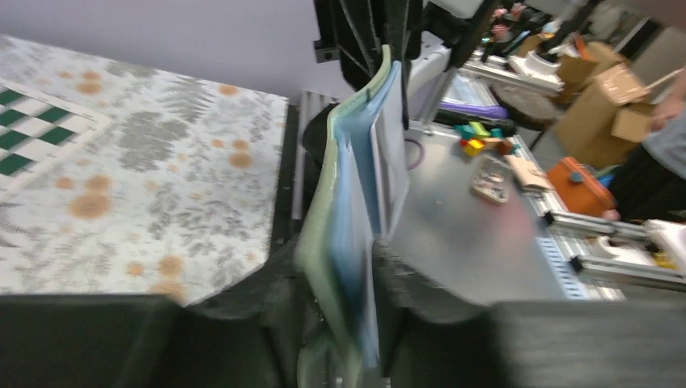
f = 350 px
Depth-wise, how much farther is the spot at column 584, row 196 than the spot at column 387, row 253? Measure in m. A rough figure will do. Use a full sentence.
The spot at column 584, row 196 sits deeper in the scene than the spot at column 387, row 253, by 1.11 m.

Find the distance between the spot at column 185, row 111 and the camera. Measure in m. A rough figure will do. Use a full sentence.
The spot at column 185, row 111 sits 0.63 m from the camera.

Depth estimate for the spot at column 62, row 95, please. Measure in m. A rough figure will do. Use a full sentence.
From the lens, the spot at column 62, row 95 is about 0.57 m away.

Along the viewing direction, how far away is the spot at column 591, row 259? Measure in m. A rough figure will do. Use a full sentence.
The distance between the lens and the spot at column 591, row 259 is 0.62 m.

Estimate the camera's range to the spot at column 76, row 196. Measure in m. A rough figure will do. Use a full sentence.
Along the camera's viewing axis, the spot at column 76, row 196 is 0.45 m out.

